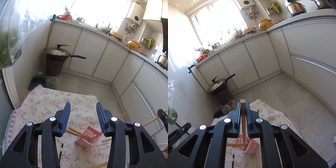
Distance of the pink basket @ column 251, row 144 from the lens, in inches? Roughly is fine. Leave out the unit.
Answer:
10
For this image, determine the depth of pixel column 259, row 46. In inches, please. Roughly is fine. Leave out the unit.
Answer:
42
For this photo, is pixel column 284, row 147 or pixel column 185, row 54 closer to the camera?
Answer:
pixel column 284, row 147
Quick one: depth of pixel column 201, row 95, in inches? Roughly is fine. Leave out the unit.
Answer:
35
